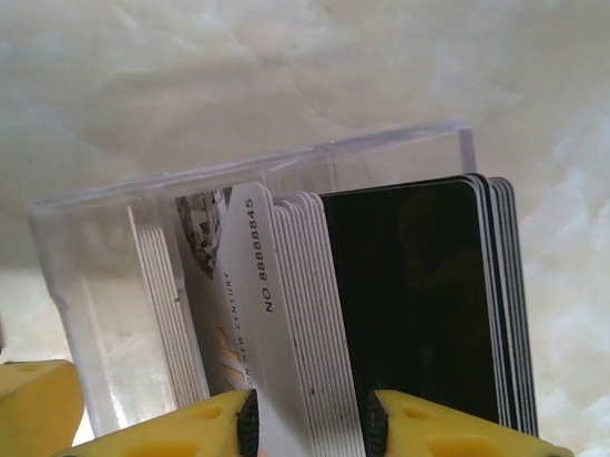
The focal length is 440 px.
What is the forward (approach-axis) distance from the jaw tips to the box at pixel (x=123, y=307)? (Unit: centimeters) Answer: 5.9 cm.
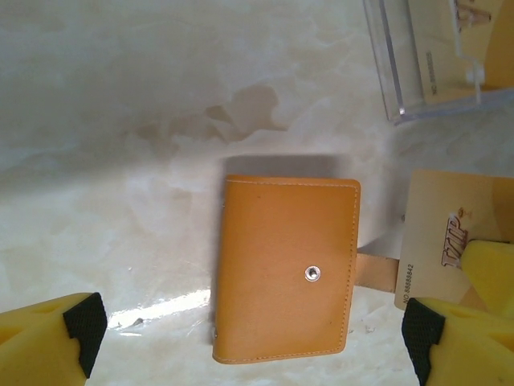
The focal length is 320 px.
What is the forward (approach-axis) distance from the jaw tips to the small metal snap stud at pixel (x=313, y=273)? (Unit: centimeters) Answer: 6.8 cm.
